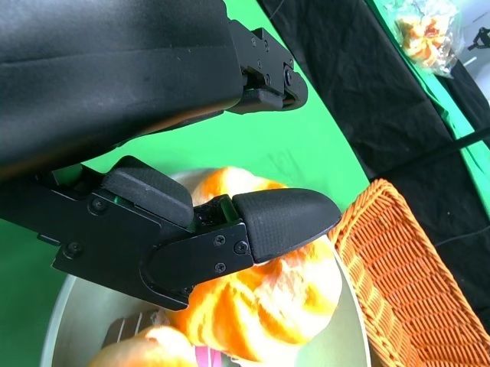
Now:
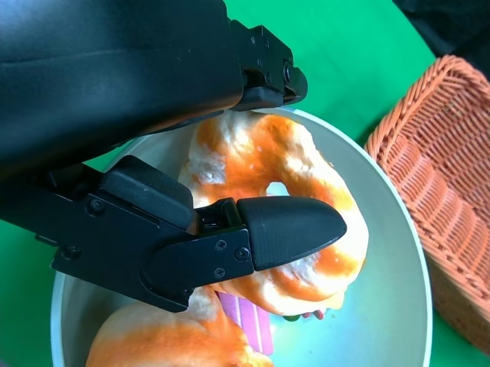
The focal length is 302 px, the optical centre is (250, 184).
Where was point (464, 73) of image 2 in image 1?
[392, 195]
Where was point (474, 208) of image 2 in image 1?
[393, 308]
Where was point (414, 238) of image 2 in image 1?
[360, 321]
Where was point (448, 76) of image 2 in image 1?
[382, 194]
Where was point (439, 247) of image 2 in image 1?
[377, 333]
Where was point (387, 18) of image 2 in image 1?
[336, 140]
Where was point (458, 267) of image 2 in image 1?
[390, 354]
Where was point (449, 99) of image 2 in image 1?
[380, 212]
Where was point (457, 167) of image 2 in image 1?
[382, 269]
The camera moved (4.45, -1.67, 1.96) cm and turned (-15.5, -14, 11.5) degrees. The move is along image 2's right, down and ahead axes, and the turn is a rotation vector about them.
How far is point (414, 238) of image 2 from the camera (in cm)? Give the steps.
Same point in image 1: (360, 321)
Lens distortion: small
Without the rotation = (360, 321) rotated by (15.5, 14, -11.5) degrees = (461, 210)
Shift in x = 461 - 414 = 47 px
Pixels from centre = 461 - 250 = 211 px
Depth = (focal length * move right - pixels from centre * move ahead) / shift = (302 * 4.45 - 211 * 1.96) / 47 = (1343.9 - 413.56) / 47 = 930.34 / 47 = 19.8 cm
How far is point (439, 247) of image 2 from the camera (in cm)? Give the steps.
Same point in image 1: (377, 333)
Lens distortion: small
Without the rotation = (377, 333) rotated by (15.5, 14, -11.5) degrees = (482, 219)
Shift in x = 482 - 439 = 43 px
Pixels from centre = 482 - 250 = 232 px
Depth = (focal length * move right - pixels from centre * move ahead) / shift = (302 * 4.45 - 232 * 1.96) / 43 = (1343.9 - 454.72) / 43 = 889.18 / 43 = 20.7 cm
